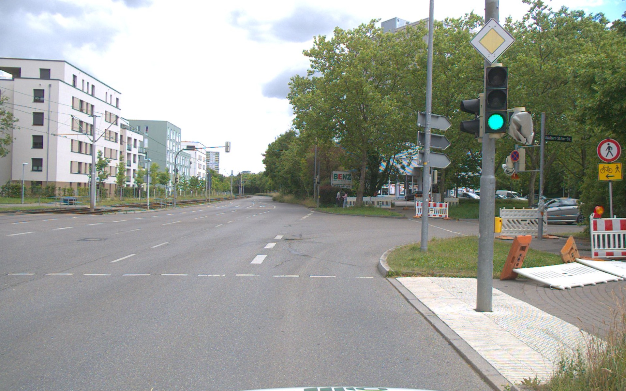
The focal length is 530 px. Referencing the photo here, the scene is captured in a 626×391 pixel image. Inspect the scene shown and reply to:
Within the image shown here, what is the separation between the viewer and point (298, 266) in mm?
11183

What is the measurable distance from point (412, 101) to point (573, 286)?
41.2 metres

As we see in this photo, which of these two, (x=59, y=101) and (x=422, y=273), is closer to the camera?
(x=422, y=273)

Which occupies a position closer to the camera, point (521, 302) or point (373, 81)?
point (521, 302)

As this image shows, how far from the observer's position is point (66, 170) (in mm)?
71884

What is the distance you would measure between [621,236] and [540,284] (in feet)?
33.6

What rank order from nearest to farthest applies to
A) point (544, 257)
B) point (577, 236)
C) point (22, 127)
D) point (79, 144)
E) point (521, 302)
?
1. point (521, 302)
2. point (577, 236)
3. point (544, 257)
4. point (22, 127)
5. point (79, 144)

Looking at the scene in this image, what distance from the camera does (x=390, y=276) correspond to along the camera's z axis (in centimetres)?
991

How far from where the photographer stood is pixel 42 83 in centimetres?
6878

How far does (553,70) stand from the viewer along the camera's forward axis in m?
30.1

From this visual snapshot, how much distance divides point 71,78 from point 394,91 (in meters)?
50.1

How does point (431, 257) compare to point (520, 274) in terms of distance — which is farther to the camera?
point (431, 257)

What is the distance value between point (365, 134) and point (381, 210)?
791 centimetres

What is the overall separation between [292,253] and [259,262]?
6.35 feet

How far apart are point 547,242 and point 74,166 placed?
234 feet

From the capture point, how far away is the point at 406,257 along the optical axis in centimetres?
1152

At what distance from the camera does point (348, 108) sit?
134ft

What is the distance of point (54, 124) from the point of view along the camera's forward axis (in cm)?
6907

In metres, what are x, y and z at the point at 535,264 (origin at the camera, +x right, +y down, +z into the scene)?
(4.49, 1.41, 10.86)

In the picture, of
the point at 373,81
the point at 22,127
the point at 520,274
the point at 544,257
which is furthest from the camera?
the point at 22,127

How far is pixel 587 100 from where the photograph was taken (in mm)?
15701

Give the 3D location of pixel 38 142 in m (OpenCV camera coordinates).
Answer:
(-36.73, -6.27, 69.12)

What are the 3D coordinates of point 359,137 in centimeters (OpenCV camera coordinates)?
(386, -489, 4903)
